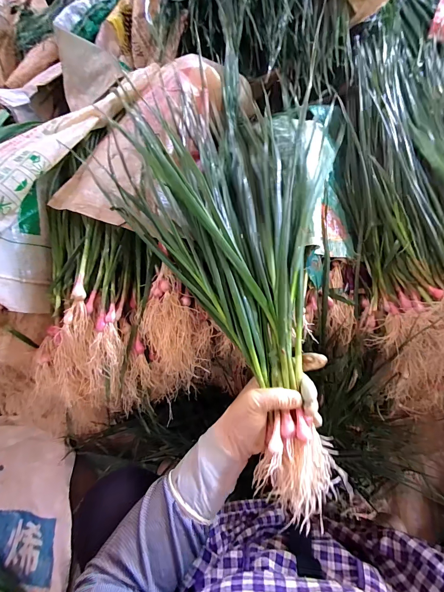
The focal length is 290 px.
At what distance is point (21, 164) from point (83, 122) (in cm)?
13.1

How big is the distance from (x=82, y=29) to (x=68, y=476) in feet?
3.55

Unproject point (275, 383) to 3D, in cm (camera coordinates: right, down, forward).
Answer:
(6.1, 9.9, 33.4)

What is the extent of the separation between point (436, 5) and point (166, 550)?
1.04m

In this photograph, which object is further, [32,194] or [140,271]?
[32,194]

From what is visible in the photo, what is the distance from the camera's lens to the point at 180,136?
17.16 inches

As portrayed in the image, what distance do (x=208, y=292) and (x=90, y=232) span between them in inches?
8.53

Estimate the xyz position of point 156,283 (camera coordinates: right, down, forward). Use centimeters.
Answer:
(-9.3, -1.8, 42.0)

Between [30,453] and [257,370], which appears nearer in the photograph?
[257,370]

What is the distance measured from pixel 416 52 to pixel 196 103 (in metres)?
0.48

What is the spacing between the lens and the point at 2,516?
72.7cm

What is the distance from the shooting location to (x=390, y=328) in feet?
1.63

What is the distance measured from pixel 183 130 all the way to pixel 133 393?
1.302 feet

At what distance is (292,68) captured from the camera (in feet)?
1.88

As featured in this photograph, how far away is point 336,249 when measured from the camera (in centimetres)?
49.2

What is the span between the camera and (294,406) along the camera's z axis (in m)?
0.31

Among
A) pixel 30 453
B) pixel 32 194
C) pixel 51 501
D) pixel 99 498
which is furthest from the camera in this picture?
pixel 30 453

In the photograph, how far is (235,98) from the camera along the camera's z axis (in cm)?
52.8

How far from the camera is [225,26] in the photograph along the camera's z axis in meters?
0.55

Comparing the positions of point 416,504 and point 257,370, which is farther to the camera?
point 416,504

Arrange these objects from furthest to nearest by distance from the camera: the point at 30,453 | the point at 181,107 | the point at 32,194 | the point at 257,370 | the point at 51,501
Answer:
the point at 30,453
the point at 51,501
the point at 32,194
the point at 181,107
the point at 257,370

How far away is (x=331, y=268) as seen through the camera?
504mm

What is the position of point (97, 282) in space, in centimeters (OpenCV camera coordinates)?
(-17.8, -2.0, 42.2)
